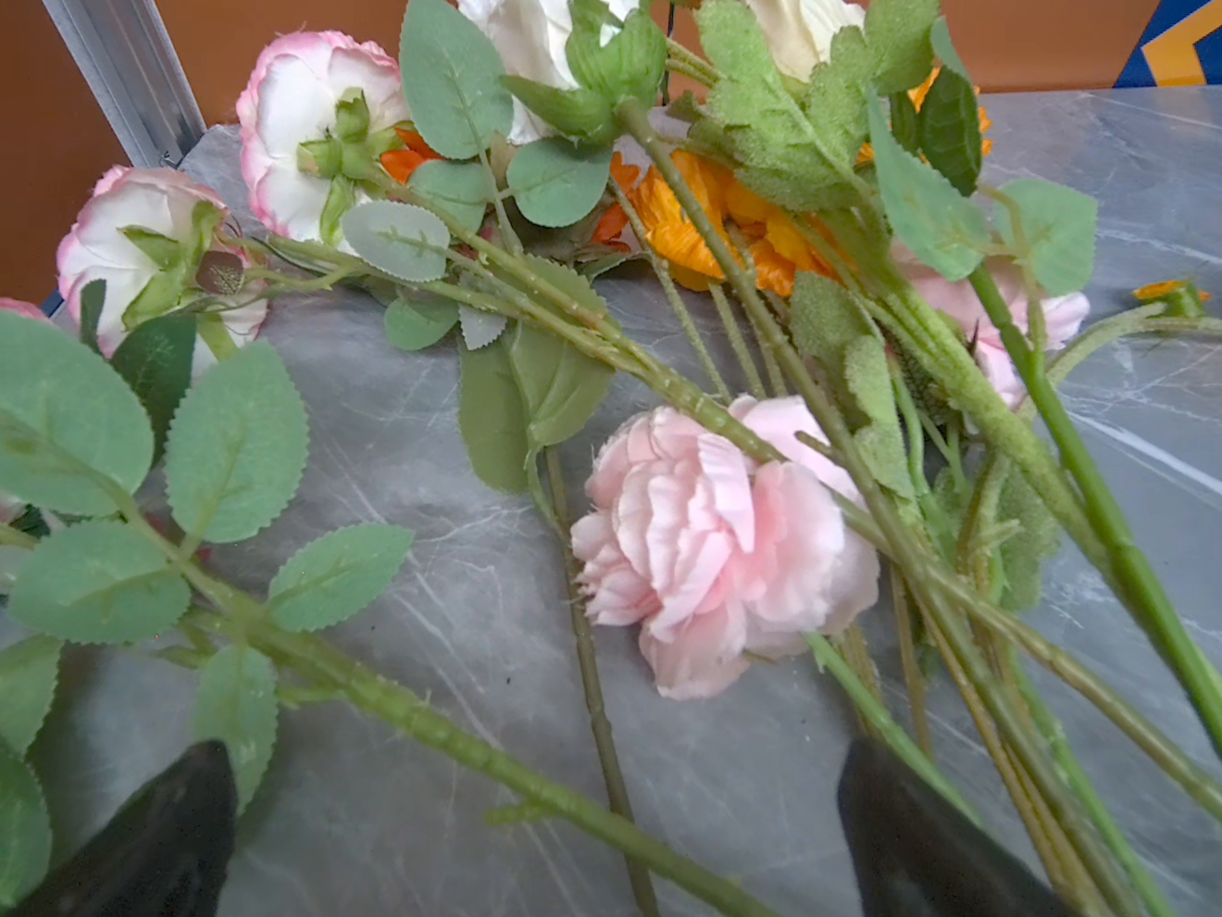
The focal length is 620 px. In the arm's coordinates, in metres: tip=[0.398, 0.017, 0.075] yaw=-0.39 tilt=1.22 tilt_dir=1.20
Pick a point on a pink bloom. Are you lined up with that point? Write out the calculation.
Pink bloom: pixel (718, 551)
Spot straight below the gripper: (549, 866)
Error right in the picture ≈ 0.039 m
Error up in the picture ≈ 0.043 m
Picture right, in the arm's axes = (cos(yaw), sin(yaw)) = (cos(-0.39), sin(-0.39)) = (0.925, -0.380)
Picture up, in the arm's axes = (-sin(yaw), cos(yaw)) = (0.380, 0.925)
Move = error right × picture right + error up × picture up = 0.039 × (0.925, -0.380) + 0.043 × (0.380, 0.925) = (0.052, 0.025) m
Target = tip + move = (0.398, 0.017) + (0.052, 0.025) = (0.450, 0.042) m
Length of the move = √(0.052² + 0.025²) = 0.058 m
Lined up (within 0.02 m)? 0.058 ≥ 0.02, so no
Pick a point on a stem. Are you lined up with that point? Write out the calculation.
Stem: pixel (557, 478)
Spot straight below the gripper: (549, 866)
Error right in the picture ≈ 0.005 m
Error up in the picture ≈ 0.096 m
Picture right, in the arm's axes = (cos(yaw), sin(yaw)) = (cos(-0.39), sin(-0.39)) = (0.925, -0.380)
Picture up, in the arm's axes = (-sin(yaw), cos(yaw)) = (0.380, 0.925)
Move = error right × picture right + error up × picture up = 0.005 × (0.925, -0.380) + 0.096 × (0.380, 0.925) = (0.041, 0.087) m
Target = tip + move = (0.398, 0.017) + (0.041, 0.087) = (0.439, 0.104) m
Length of the move = √(0.041² + 0.087²) = 0.096 m
Lined up (within 0.02 m)? 0.096 ≥ 0.02, so no
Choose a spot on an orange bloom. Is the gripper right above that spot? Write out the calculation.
Orange bloom: pixel (404, 161)
Spot straight below the gripper: (549, 866)
Error right in the picture ≈ -0.047 m
Error up in the picture ≈ 0.197 m
Picture right, in the arm's axes = (cos(yaw), sin(yaw)) = (cos(-0.39), sin(-0.39)) = (0.925, -0.380)
Picture up, in the arm's axes = (-sin(yaw), cos(yaw)) = (0.380, 0.925)
Move = error right × picture right + error up × picture up = -0.047 × (0.925, -0.380) + 0.197 × (0.380, 0.925) = (0.031, 0.200) m
Target = tip + move = (0.398, 0.017) + (0.031, 0.200) = (0.429, 0.217) m
Length of the move = √(0.031² + 0.200²) = 0.202 m
Lined up (within 0.02 m)? 0.202 ≥ 0.02, so no
